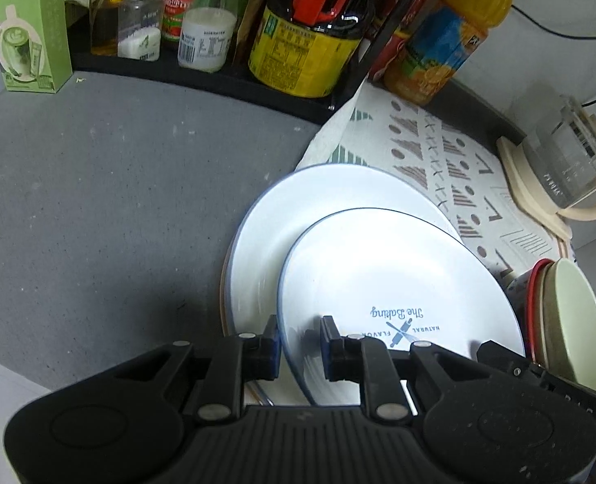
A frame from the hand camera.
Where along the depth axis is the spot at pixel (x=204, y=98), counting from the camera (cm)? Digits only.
27.1
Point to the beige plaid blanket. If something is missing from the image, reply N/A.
N/A
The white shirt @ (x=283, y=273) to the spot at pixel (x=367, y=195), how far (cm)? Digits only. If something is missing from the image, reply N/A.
N/A
